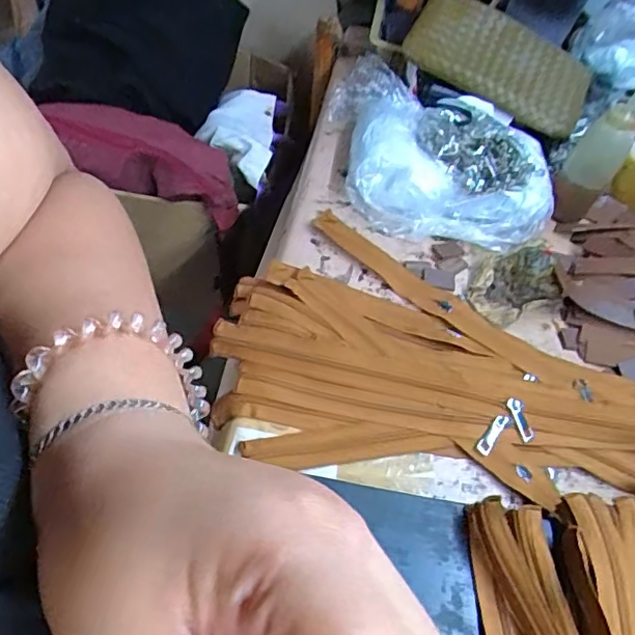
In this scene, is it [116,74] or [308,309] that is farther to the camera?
[116,74]

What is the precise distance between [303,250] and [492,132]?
9.24 inches

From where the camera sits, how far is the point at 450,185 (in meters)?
0.564

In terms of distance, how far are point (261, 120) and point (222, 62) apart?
107 millimetres

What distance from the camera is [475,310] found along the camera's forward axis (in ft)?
1.736

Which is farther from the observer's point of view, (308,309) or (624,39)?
(624,39)

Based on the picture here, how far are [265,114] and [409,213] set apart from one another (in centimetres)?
33.4

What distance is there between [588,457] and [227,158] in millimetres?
509

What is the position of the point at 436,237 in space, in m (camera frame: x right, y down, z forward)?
(0.118, -0.080, 0.572)

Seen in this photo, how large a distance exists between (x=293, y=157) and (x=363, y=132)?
190 mm

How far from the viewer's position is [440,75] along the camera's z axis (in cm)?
63.7

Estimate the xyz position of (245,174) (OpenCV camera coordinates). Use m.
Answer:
(-0.086, -0.171, 0.691)

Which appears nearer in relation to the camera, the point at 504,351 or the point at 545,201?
the point at 504,351

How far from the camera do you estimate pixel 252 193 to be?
0.731 metres

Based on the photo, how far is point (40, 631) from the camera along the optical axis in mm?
159

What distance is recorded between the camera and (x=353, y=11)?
941 millimetres

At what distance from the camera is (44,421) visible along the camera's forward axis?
18.1 cm

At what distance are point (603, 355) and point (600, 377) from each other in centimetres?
3.4

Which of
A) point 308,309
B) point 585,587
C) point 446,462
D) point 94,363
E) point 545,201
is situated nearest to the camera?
point 94,363

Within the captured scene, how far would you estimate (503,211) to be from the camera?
0.574 metres

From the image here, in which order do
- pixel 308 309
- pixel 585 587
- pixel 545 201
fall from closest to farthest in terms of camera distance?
pixel 585 587 → pixel 308 309 → pixel 545 201

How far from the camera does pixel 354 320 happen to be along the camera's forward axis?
0.488 meters

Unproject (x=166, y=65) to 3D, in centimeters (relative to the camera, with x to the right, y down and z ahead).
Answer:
(-20.7, -34.6, 79.4)
